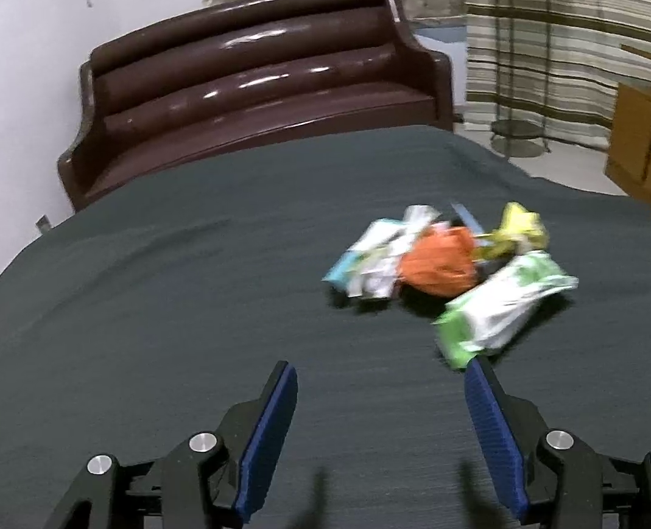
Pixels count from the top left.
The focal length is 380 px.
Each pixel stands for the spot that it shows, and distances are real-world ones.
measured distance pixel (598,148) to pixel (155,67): 8.0 ft.
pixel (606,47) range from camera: 4.0 ft.
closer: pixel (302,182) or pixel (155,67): Pixel (302,182).
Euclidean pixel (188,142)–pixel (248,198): 4.5 ft.
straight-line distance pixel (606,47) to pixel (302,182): 6.1 ft.
